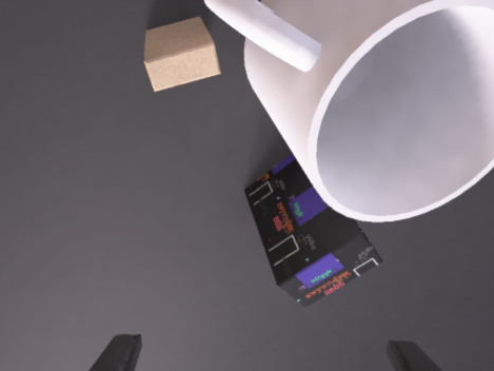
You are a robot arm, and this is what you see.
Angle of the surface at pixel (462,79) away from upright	0 deg
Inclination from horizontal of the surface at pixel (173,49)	89 deg
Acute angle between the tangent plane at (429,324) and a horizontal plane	0 deg
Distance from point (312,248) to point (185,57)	11 centimetres
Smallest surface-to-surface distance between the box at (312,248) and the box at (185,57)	9 centimetres
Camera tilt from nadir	36 deg
